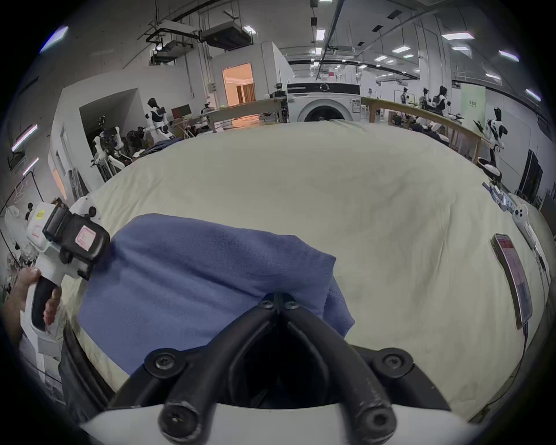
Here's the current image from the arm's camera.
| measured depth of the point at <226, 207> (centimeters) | 22.3 |
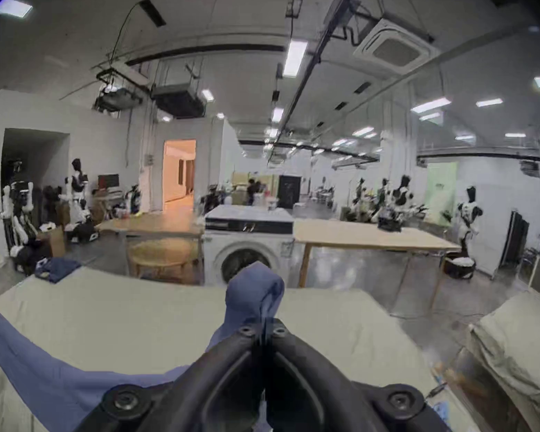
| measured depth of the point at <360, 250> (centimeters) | 356.1 |
